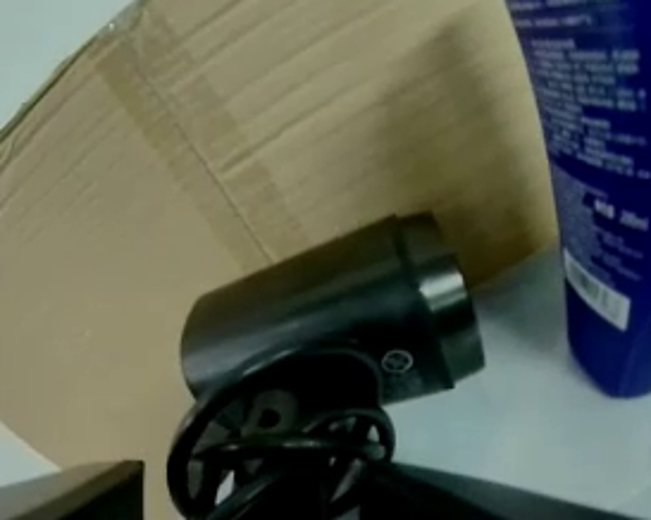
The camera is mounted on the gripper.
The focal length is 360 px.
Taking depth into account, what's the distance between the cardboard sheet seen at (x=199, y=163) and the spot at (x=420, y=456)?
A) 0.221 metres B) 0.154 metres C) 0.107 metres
B) 0.154 metres
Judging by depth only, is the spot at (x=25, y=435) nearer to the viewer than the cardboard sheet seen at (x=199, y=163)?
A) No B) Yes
A) No
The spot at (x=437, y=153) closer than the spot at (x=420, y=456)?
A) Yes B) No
B) No
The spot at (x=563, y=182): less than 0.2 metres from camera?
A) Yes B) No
A) Yes
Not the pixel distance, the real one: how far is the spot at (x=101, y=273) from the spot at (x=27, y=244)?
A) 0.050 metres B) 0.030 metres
A) 0.050 metres
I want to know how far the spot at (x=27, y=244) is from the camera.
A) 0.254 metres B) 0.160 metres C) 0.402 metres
B) 0.160 metres
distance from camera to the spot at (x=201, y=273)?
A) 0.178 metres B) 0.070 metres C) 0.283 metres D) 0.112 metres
A) 0.178 metres
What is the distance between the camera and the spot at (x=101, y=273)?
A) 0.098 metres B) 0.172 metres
B) 0.172 metres
